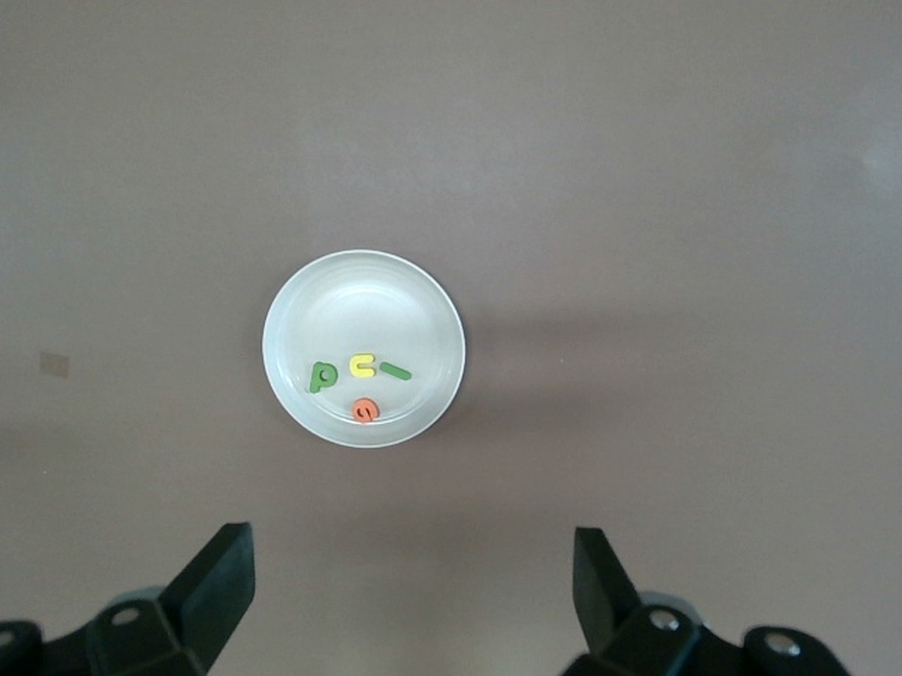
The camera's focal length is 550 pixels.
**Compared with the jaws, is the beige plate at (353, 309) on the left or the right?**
My answer: left.

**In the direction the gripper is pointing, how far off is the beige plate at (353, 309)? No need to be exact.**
The beige plate at (353, 309) is 39 centimetres ahead.

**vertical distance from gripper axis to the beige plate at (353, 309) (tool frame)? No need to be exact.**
Offset is 5 centimetres up.

